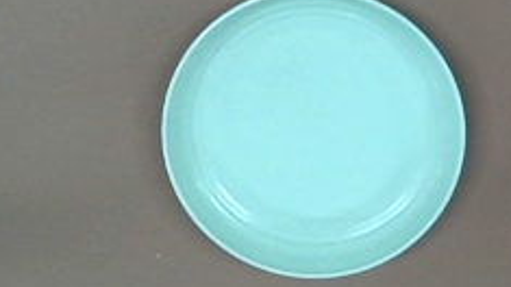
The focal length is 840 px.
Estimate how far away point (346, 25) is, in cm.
55.4
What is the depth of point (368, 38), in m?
0.556
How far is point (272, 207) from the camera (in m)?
0.582
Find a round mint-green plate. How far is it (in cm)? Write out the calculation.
Position in the image: (314, 127)
Endpoints: (164, 132), (464, 132)
Apparent size = 464 − 164 = 300 px
Actual size ≈ 19.8 cm
Distance from the camera = focal length × actual size / apparent size = 840 × 19.8 / 300 = 55.4 cm
